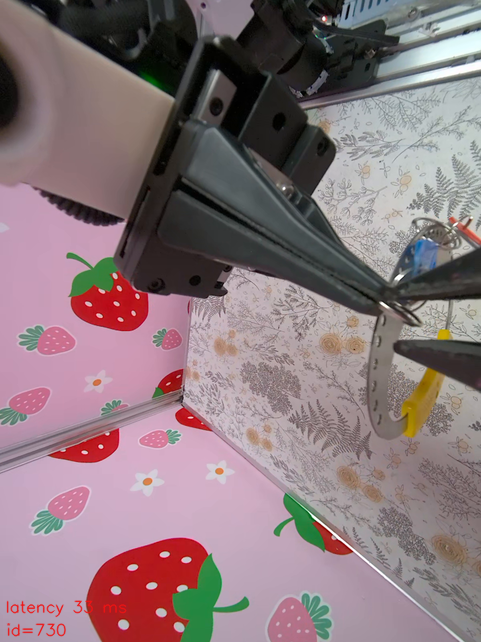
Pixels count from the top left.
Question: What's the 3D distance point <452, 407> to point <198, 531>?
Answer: 47cm.

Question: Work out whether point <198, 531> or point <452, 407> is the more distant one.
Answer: Point <198, 531>.

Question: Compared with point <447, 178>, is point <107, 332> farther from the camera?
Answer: Yes.

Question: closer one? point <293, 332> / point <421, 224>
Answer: Point <421, 224>.

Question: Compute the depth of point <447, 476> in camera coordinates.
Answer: 36cm.

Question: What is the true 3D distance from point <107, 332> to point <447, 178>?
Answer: 67cm.

